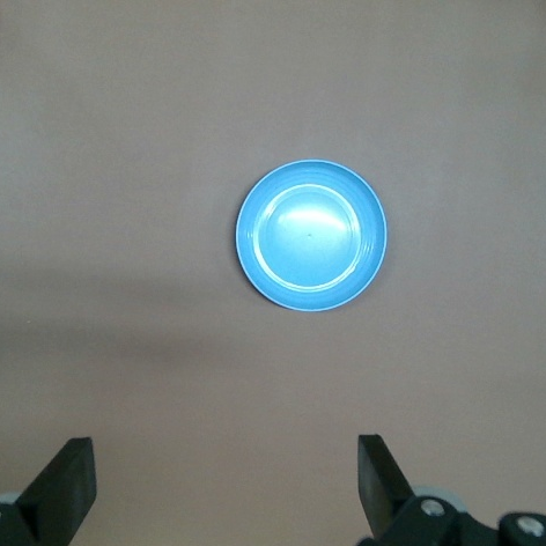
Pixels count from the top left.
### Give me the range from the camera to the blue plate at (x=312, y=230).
59.9 cm

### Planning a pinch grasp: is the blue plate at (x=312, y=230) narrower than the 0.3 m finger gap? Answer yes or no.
Yes

